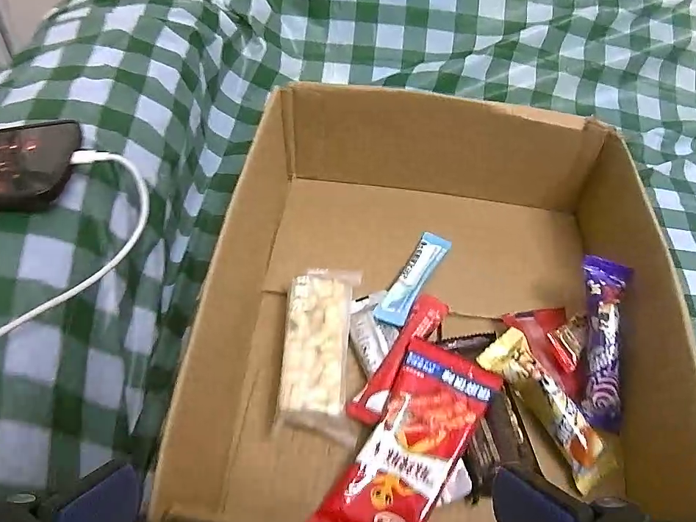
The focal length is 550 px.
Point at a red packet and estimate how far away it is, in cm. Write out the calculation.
Location: (389, 491)
Edge pixels: (372, 433), (448, 477)
Size in pixels = √((448 - 372)² + (477 - 433)²) = 88 px
Physical size ≈ 5.4 cm
Distance from the camera = focal length · physical size / size in pixels = 550 · 5.4 / 88 = 33.8 cm
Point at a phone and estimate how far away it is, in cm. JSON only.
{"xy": [5, 169], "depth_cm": 30.2}
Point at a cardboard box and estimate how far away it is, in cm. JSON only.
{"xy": [348, 173], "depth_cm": 47.5}
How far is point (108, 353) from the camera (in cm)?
33.5
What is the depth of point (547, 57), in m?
0.55
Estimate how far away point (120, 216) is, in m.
0.36
